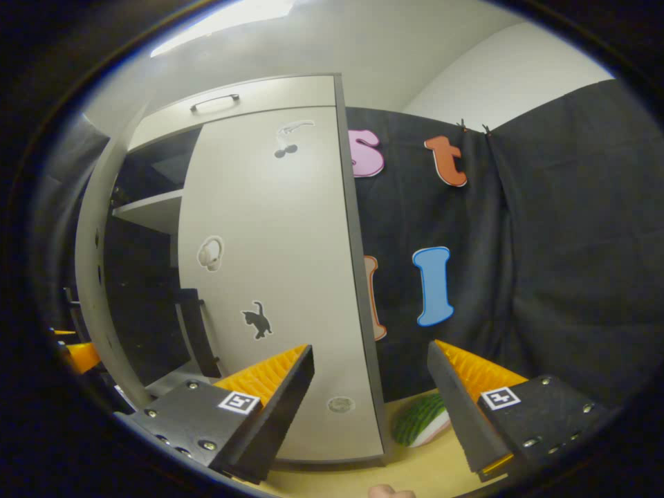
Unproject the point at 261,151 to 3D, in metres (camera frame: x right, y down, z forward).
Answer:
(-0.112, -0.167, 0.298)

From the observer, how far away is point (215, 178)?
285 mm

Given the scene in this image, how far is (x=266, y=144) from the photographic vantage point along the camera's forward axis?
0.30 meters

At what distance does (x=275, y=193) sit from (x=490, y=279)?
2.531ft

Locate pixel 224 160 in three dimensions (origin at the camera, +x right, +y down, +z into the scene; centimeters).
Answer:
(-17.2, -15.4, 29.1)

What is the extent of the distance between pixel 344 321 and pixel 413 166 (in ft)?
2.18

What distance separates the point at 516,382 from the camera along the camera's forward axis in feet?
0.19

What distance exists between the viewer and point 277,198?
289 mm

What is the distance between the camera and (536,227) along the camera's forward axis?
1.852 feet

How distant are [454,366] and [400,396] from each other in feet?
2.50

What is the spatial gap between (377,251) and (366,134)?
1.592ft

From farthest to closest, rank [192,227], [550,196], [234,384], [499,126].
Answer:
[499,126]
[550,196]
[192,227]
[234,384]

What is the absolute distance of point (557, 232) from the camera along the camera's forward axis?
1.545 feet

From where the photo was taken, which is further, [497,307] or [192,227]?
[497,307]

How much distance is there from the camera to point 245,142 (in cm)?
29.8

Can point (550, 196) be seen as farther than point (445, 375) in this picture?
Yes

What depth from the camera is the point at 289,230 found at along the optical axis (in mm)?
285
